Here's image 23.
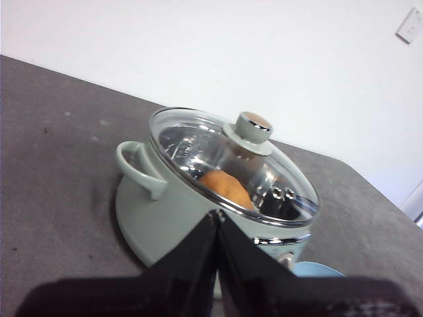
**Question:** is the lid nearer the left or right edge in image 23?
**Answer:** Right

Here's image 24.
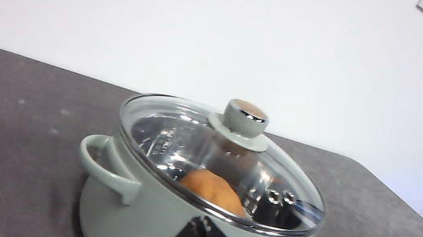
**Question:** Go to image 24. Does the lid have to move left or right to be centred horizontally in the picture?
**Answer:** Left

